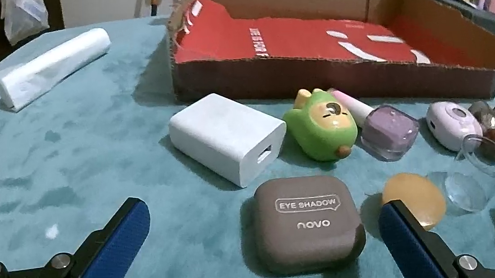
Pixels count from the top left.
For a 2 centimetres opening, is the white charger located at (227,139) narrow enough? Nope.
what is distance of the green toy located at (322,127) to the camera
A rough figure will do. Somewhere near 16 centimetres.
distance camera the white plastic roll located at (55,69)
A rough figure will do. 24 centimetres from the camera.
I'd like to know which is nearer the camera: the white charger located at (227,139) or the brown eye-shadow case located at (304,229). Looks like the brown eye-shadow case.
